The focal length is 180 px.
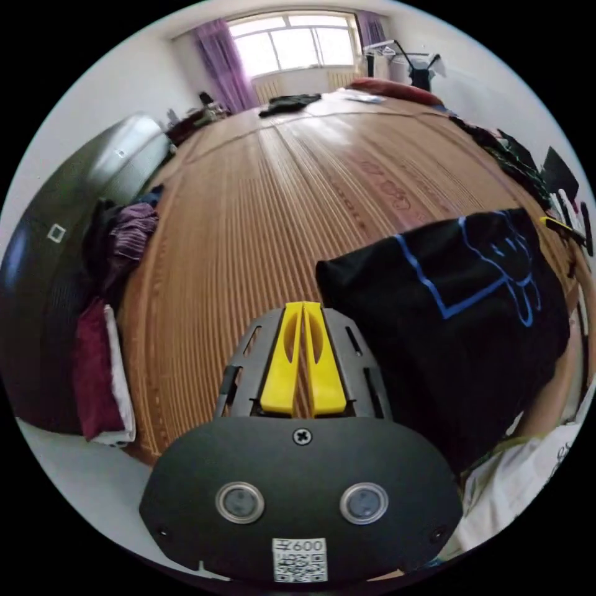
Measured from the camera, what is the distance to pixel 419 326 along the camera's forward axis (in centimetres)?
22.2

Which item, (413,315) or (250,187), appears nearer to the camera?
(413,315)

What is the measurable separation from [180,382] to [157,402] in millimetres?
99

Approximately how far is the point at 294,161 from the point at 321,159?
0.08 metres

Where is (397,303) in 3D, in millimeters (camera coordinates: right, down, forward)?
(142, -1, 240)

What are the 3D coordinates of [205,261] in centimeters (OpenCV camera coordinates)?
(-21.9, -9.7, 35.6)

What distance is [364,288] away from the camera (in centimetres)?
25.3

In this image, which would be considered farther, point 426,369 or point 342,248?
point 342,248

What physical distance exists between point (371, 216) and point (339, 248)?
0.355 feet

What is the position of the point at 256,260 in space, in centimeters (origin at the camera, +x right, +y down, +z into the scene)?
(-9.1, -8.7, 33.4)

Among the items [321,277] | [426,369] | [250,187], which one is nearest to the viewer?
[426,369]

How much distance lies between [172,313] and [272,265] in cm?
25.1

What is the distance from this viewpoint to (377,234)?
30.8cm

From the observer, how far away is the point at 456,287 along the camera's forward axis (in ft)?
0.75

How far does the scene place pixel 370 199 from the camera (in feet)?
1.12

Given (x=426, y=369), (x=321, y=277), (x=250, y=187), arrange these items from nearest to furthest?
1. (x=426, y=369)
2. (x=321, y=277)
3. (x=250, y=187)

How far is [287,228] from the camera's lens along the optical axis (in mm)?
347

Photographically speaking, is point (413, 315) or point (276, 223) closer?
point (413, 315)

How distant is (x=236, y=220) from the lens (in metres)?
0.39

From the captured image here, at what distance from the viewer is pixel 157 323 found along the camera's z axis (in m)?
0.33

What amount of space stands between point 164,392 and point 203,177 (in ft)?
2.37

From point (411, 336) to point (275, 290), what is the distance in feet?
0.75

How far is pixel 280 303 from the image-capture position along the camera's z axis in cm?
29.2
